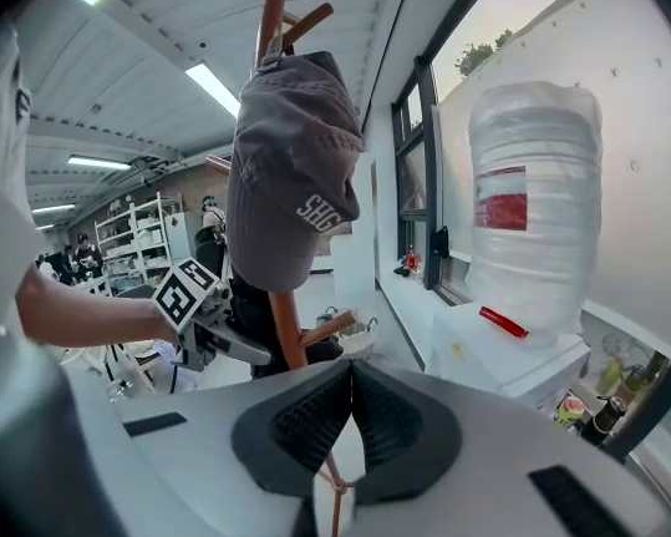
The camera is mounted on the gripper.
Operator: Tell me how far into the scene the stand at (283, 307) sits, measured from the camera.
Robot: 232 millimetres
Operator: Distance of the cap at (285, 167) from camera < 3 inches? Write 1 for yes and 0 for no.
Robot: 0
